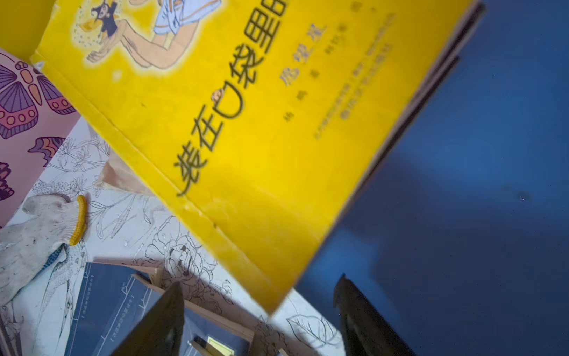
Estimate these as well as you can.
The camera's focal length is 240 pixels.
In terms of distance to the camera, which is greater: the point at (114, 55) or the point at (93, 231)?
point at (93, 231)
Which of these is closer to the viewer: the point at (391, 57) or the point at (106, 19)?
point at (391, 57)
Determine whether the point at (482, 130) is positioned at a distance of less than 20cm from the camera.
yes
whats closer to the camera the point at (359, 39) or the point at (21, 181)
point at (359, 39)
